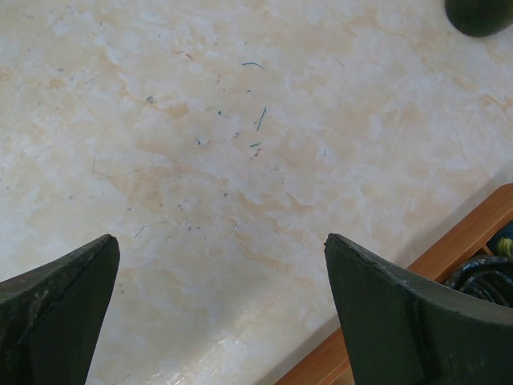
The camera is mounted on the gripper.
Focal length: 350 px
Q1. Need the left-right offset of the orange-brown wooden tray at (444, 253) wrt the fingertips.
A1. right 181 mm

Q2. If the hand keeps moving straight where it points, how far until the fingertips are level with the orange-brown wooden tray at (444, 253)?
A2. 66 mm

